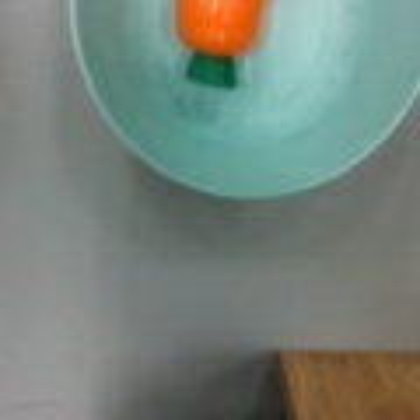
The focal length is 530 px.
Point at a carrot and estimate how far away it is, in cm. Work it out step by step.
Pixel: (218, 26)
Opposite edges: (183, 43), (253, 43)
Size in pixels = 253 - 183 = 70 px
Real size ~ 2.7 cm
Depth = focal length * real size / size in pixels = 530 * 2.7 / 70 = 20.4 cm
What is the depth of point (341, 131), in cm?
21.6
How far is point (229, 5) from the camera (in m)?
0.20
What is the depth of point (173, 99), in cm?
23.2
